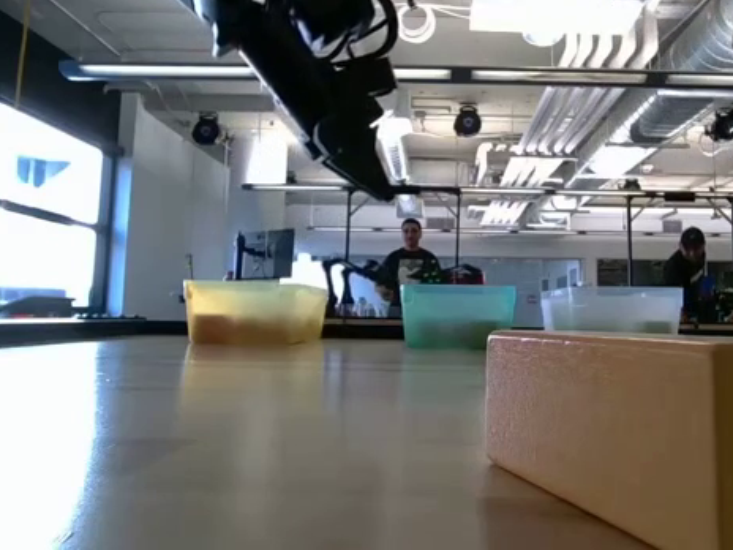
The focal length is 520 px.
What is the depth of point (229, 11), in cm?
48.1
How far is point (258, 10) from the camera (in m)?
0.469
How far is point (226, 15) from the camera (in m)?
0.485
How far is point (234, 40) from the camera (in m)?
0.469
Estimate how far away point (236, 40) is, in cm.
47.3
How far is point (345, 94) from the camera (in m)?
0.497
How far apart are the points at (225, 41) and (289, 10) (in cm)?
8.0
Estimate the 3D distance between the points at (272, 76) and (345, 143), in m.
0.113
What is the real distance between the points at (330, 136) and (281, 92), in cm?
8.9
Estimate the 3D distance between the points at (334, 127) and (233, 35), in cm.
13.4
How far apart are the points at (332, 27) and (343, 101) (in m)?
0.073
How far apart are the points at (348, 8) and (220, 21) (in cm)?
11.9
